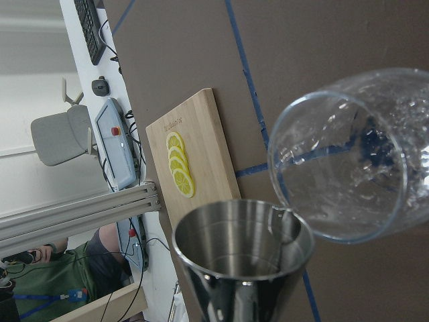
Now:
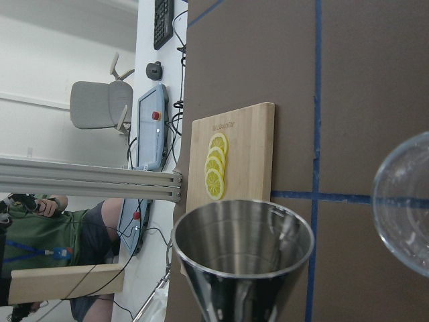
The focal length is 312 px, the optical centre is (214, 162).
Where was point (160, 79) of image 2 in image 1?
[108, 93]
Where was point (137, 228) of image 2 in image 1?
[137, 244]
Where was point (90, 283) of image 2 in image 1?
[113, 311]
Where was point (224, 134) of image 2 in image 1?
[176, 132]
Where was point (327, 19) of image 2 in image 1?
out of view
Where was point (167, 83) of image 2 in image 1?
[116, 95]
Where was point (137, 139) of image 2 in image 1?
[107, 159]
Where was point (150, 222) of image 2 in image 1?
[147, 234]
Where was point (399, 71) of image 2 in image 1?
[307, 21]
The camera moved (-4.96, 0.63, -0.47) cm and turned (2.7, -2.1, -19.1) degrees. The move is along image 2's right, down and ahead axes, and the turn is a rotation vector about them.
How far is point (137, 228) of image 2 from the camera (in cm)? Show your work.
Same point in image 1: (137, 244)
Lens distortion: small
With the camera's turn undone = (137, 244) rotated by (-2.7, 2.1, 19.1) degrees = (123, 231)
Disparity in x = 123 - 137 = -14 px
Pixels from centre = 123 - 214 = -91 px
Depth = (focal length * move right - pixels from centre * move ahead) / disparity = (312 * (-4.96) - (-91) * (-0.47)) / (-14) = (-1547.52 - 42.77) / (-14) = -1590.29 / (-14) = 113.6 cm
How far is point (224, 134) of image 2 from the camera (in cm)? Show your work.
Same point in image 1: (176, 132)
Lens distortion: small
With the camera's turn undone = (176, 132) rotated by (-2.7, 2.1, 19.1) degrees = (197, 138)
Disparity in x = 197 - 224 = -27 px
Pixels from centre = 197 - 214 = -17 px
Depth = (focal length * move right - pixels from centre * move ahead) / disparity = (312 * (-4.96) - (-17) * (-0.47)) / (-27) = (-1547.52 - 7.99) / (-27) = -1555.51 / (-27) = 57.6 cm
